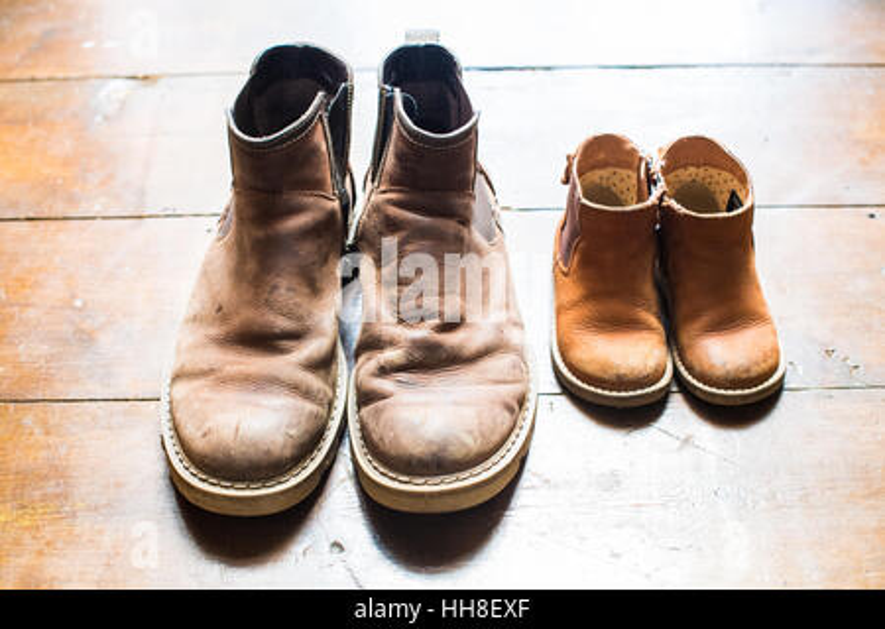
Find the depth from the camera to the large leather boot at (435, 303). 69.7 centimetres
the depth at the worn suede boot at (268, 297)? 69.3 centimetres
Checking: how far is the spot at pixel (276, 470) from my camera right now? 64.7 centimetres
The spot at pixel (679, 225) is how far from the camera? 71.8 centimetres
